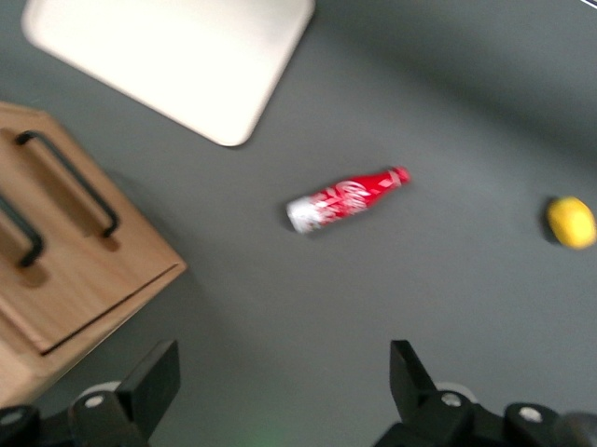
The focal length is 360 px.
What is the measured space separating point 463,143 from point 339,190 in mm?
219

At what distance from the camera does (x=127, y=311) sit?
0.418 meters

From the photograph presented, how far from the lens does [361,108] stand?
571 millimetres

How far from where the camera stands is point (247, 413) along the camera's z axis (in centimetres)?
67.5

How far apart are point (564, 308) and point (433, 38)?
1.679ft

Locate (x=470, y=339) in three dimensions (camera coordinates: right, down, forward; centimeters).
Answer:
(29.9, 20.7, 63.8)

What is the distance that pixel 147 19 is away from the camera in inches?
21.77

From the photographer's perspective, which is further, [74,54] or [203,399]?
[203,399]

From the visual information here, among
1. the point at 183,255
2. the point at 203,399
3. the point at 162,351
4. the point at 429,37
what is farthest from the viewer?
the point at 203,399

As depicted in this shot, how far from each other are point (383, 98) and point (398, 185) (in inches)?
5.60

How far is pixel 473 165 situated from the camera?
0.583 meters

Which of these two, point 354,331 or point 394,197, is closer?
point 394,197

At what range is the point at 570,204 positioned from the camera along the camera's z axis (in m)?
0.566

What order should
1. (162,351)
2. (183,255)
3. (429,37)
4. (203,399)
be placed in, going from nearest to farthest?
(162,351) → (429,37) → (183,255) → (203,399)

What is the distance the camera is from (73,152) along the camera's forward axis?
22.20 inches

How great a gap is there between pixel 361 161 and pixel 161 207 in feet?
1.125

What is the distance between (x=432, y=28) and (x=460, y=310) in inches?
18.41

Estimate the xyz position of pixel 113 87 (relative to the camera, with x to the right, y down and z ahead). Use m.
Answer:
(-0.305, -0.221, 0.574)

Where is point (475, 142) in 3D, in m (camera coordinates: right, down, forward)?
(0.278, -0.131, 0.577)

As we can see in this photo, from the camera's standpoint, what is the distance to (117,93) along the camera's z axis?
1.889ft

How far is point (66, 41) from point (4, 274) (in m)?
0.428

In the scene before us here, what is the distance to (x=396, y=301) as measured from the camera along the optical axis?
62.8cm

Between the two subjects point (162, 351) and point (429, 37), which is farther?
point (429, 37)
